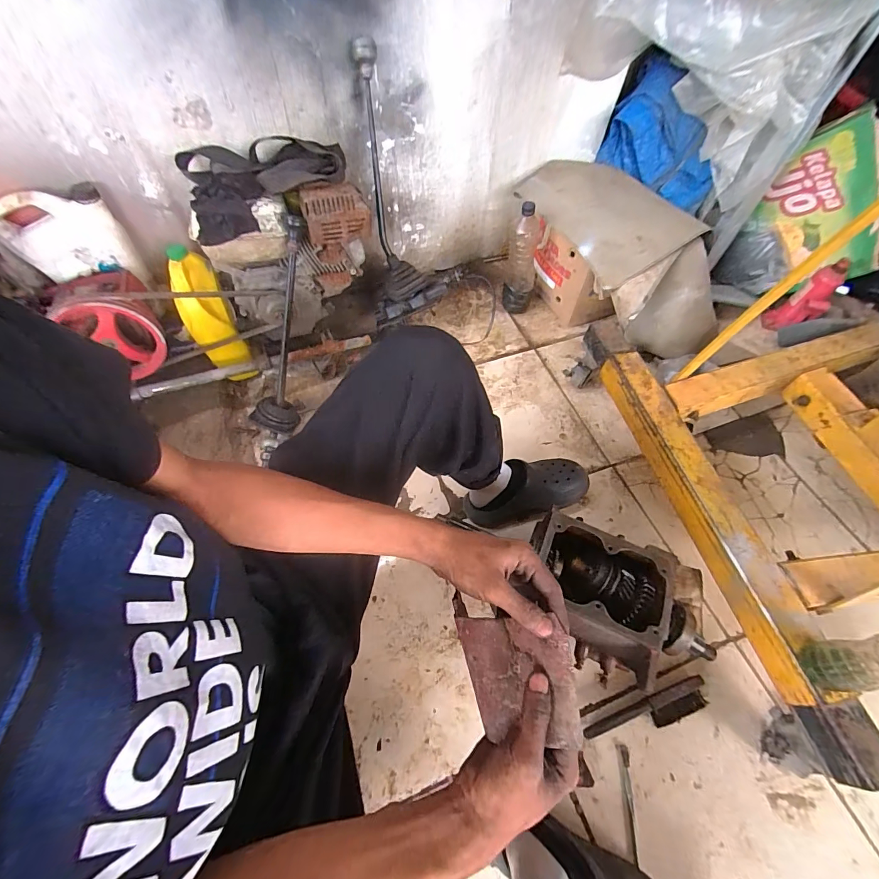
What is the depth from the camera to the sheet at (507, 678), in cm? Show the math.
Opposite edges: (498, 617), (498, 743)
Actual size across the line of sight ~ 11.1 cm
Apparent size = 743 - 617 = 126 px
Focal length ~ 390 px
Depth = focal length * actual size / apparent size = 390 * 11.1 / 126 = 34.4 cm
